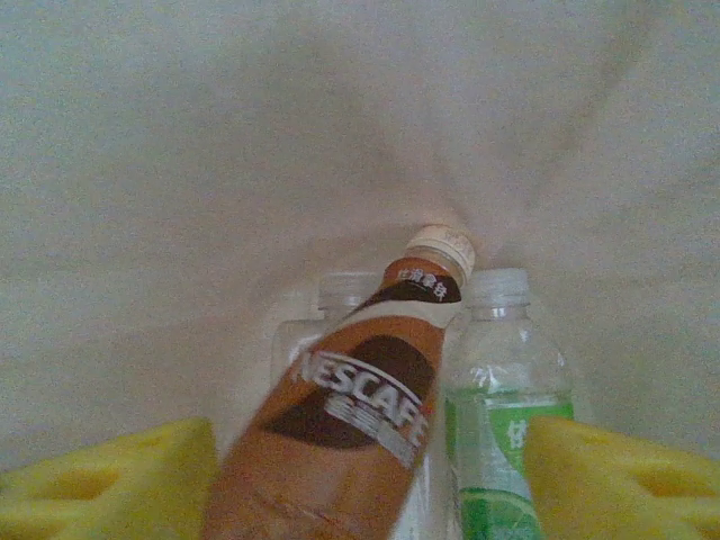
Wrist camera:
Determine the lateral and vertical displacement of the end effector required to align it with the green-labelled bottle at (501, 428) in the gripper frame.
right by 63 mm / down by 81 mm
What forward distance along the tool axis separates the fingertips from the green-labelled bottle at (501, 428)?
83 mm
